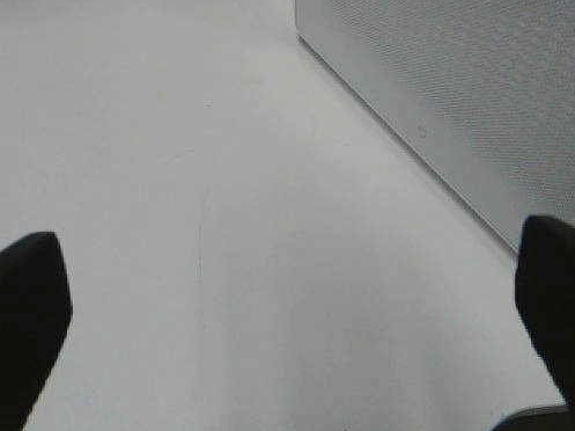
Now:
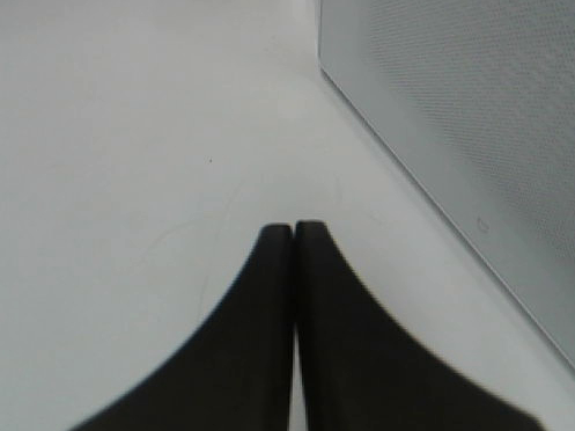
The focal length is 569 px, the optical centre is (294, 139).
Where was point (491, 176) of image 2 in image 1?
[424, 89]
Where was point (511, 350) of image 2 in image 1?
[448, 228]
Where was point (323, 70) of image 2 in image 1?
[299, 35]
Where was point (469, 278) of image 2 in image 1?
[416, 181]
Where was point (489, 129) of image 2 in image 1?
[420, 49]
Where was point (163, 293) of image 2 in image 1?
[174, 199]
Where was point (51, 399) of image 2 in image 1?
[88, 272]
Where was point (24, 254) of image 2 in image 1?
[60, 176]
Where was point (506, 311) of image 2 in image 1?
[445, 202]
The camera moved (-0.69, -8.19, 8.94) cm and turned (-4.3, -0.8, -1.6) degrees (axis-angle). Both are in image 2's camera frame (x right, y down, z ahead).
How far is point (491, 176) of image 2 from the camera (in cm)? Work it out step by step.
Match in image 1: (424, 89)
Lens distortion: small
Corrected for the turn = (424, 89) rotated by (4.3, 0.8, 1.6) degrees = (436, 49)
Disparity in y = 49 - 176 = -127 px
Pixels from centre = 49 - 139 = -90 px
Depth = (focal length * move down - pixels from centre * move ahead) / disparity = (569 * (-8.19) - (-90) * 8.94) / (-127) = (-4660.11 - (-804.6)) / (-127) = -3855.51 / (-127) = 30.4 cm
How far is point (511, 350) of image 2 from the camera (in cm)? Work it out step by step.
Match in image 1: (448, 228)
Lens distortion: small
Corrected for the turn = (448, 228) rotated by (4.3, 0.8, 1.6) degrees = (453, 189)
Disparity in y = 189 - 350 = -161 px
Pixels from centre = 189 - 139 = 50 px
Depth = (focal length * move down - pixels from centre * move ahead) / disparity = (569 * (-8.19) - 50 * 8.94) / (-161) = (-4660.11 - 447) / (-161) = -5107.11 / (-161) = 31.7 cm
